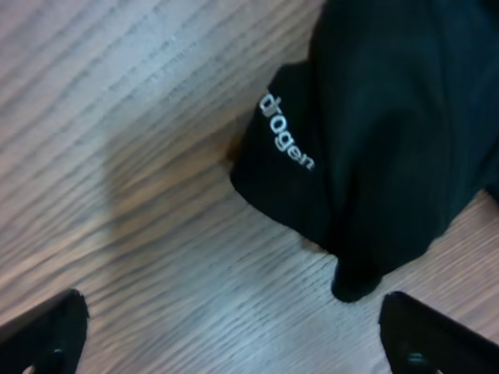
> Give the two-axis move, ignoring depth, that centers the gripper on the black T-shirt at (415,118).
(1) left by 8.1 centimetres / up by 3.6 centimetres
(2) left by 8.1 centimetres / down by 3.6 centimetres
(3) right by 8.1 centimetres / down by 3.6 centimetres
(4) right by 8.1 centimetres / up by 3.6 centimetres
4
> What's the z-distance of the black T-shirt from the camera?
(1) 15.0 centimetres
(2) 23.0 centimetres
(3) 9.8 centimetres
(4) 6.4 centimetres
1
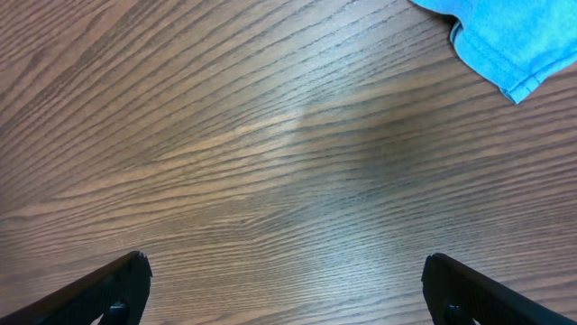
> Give the two-axis move, ignoring depth, that centers the gripper on the cloth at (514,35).
(1) left by 12.9 centimetres / up by 6.8 centimetres
(2) right by 12.9 centimetres / down by 6.8 centimetres
(3) left by 12.9 centimetres / down by 6.8 centimetres
(4) right by 12.9 centimetres / up by 6.8 centimetres
4
> What's the z-distance of the cloth from the camera?
(1) 31.2 centimetres
(2) 16.4 centimetres
(3) 8.6 centimetres
(4) 4.6 centimetres
2
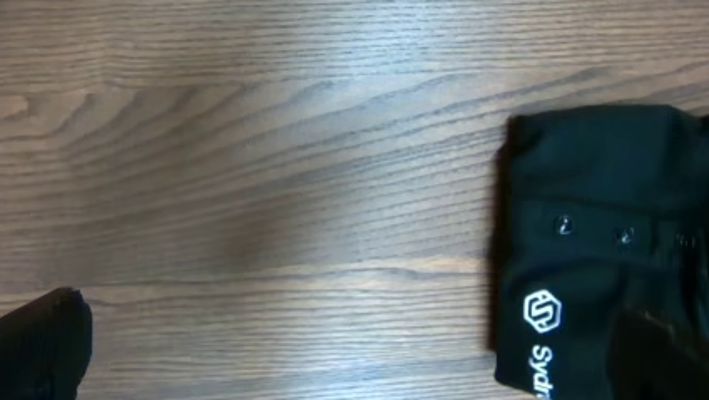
> What's the z-distance of the cloth at (676,221) from the camera?
(1) 32.9 centimetres
(2) 13.7 centimetres
(3) 8.8 centimetres
(4) 21.2 centimetres
1
